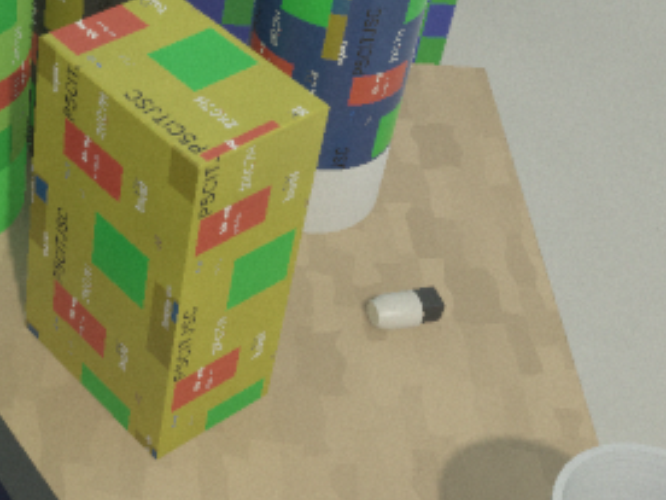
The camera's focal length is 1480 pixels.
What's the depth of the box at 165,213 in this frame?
The box at 165,213 sits about 527 mm away.
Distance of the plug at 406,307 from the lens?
It's roughly 678 mm from the lens.
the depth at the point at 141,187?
Somewhere near 531 mm.
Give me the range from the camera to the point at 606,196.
It's 1974 mm away.
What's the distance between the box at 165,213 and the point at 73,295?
93 mm or so.
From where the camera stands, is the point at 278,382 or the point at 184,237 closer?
That's the point at 184,237.
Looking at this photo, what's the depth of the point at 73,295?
Estimated at 601 mm.
